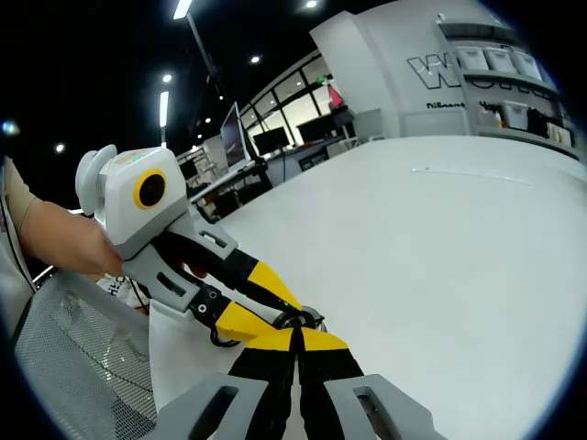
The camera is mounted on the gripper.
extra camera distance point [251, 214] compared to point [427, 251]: 331mm.
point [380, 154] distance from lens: 608mm.
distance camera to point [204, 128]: 3901mm.
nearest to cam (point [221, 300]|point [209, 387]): Point [209, 387].
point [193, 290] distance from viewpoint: 114mm.
